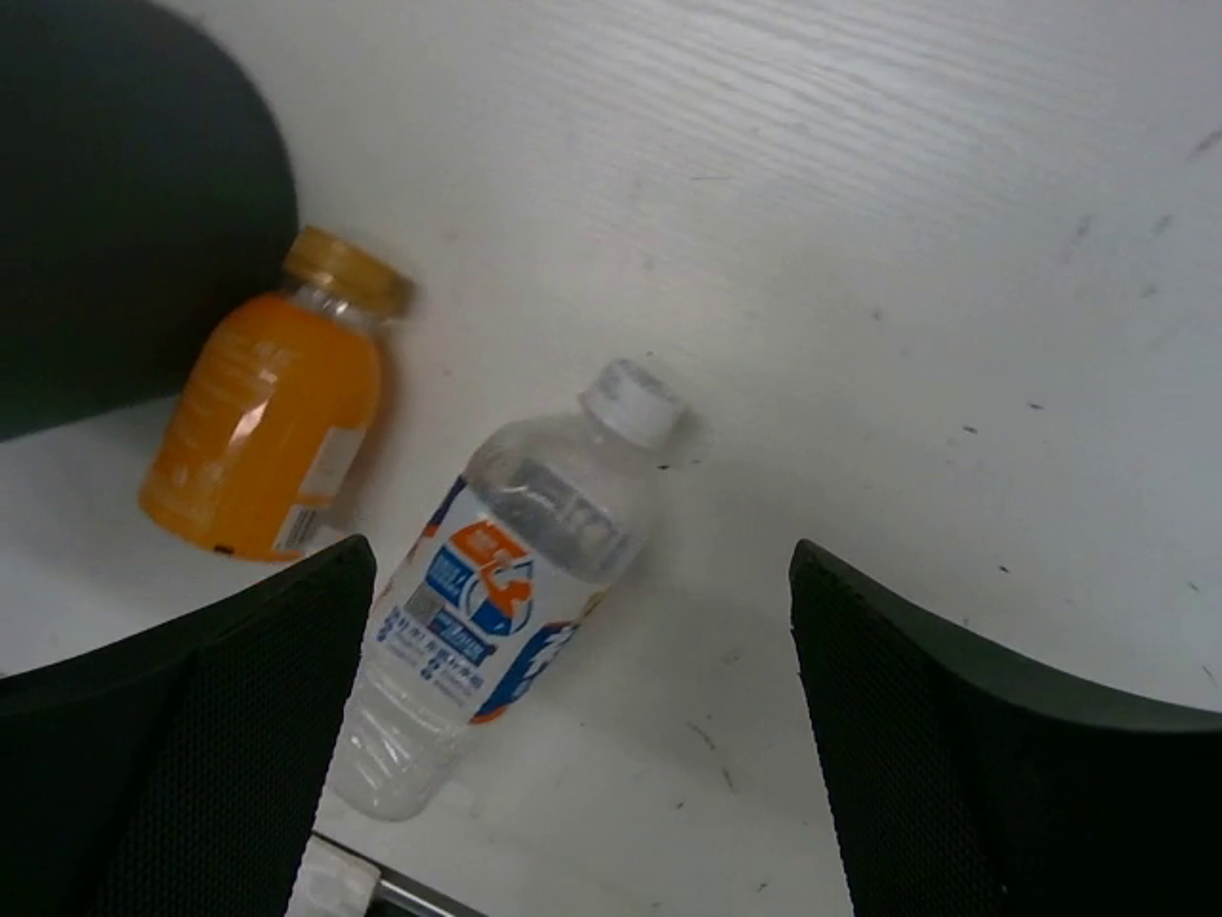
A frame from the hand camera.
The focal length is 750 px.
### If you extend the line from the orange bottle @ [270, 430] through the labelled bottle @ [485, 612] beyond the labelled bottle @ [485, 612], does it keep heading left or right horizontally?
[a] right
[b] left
a

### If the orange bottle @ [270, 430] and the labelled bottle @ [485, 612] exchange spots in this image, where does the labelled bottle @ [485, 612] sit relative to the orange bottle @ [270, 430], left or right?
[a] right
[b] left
b

